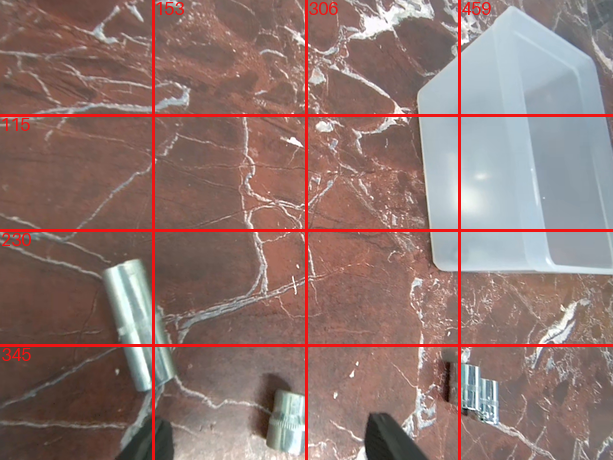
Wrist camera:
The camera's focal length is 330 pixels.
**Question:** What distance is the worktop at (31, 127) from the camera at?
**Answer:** 124 mm

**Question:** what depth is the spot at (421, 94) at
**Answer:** 263 mm

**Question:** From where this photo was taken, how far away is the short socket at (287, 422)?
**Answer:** 147 mm

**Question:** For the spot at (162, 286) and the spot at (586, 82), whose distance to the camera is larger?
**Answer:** the spot at (586, 82)

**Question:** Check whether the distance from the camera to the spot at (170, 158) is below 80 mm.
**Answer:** no

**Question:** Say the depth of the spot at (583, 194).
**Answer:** 260 mm

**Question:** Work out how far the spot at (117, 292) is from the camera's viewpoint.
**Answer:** 119 mm

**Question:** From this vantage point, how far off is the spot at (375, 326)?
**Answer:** 205 mm

